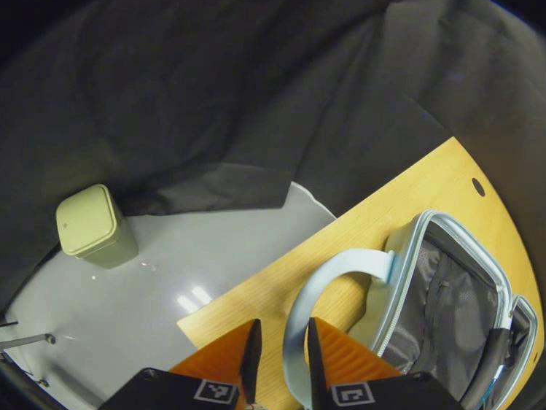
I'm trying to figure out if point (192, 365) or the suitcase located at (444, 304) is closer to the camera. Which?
Point (192, 365)
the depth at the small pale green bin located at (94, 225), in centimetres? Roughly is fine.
Around 53 centimetres
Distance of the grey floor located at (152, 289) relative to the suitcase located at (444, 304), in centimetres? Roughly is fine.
Around 87 centimetres
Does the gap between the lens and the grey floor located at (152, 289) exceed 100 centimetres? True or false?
False
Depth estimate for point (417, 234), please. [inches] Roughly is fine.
Around 7 inches
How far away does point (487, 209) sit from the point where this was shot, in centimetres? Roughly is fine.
Around 36 centimetres
